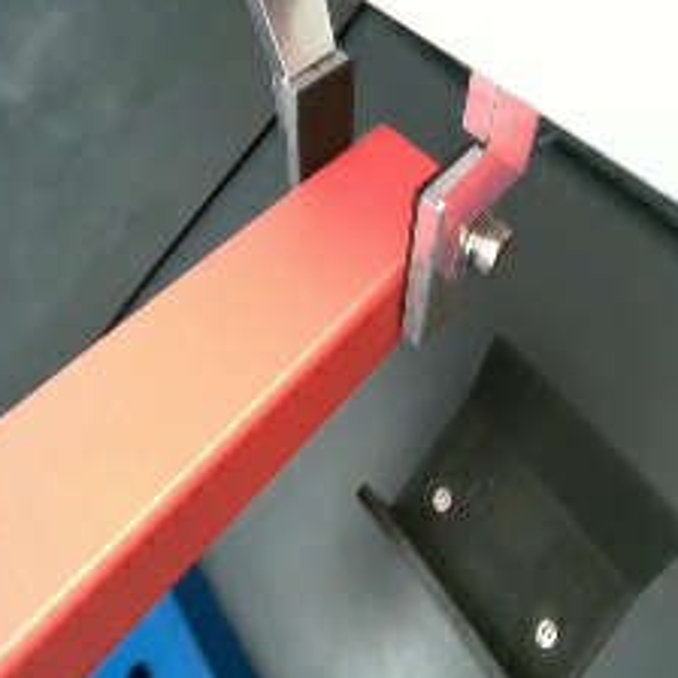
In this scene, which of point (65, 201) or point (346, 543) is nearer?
point (346, 543)

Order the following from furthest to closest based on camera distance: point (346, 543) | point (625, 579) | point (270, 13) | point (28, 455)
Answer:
point (346, 543)
point (625, 579)
point (270, 13)
point (28, 455)

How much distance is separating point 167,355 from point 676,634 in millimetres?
274

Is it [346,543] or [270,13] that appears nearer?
[270,13]

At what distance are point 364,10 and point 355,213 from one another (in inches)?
13.35

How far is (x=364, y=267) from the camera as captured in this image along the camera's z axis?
0.137 m

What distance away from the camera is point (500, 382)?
278 mm

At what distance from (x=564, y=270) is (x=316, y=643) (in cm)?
24.1

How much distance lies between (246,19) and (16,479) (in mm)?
362

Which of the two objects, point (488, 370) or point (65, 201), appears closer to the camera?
point (488, 370)

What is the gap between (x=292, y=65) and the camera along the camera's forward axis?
0.139m

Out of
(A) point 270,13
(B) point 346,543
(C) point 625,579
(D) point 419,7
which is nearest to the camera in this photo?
(D) point 419,7

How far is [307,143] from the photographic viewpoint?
0.150m

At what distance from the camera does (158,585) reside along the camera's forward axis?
111mm

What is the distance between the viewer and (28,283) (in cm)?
37.7

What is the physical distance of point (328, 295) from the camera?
0.131 meters

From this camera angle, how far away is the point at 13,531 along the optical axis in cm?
9.7

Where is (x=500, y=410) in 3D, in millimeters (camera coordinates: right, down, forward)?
(97, 32, 282)

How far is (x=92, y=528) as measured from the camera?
0.097 metres

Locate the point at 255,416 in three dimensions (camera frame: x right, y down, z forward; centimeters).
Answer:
(-2.0, 1.4, 11.3)

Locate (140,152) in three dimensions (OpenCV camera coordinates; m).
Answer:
(-0.161, -0.113, 0.386)

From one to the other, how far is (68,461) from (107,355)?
0.076 feet

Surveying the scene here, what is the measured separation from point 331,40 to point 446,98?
0.852 ft
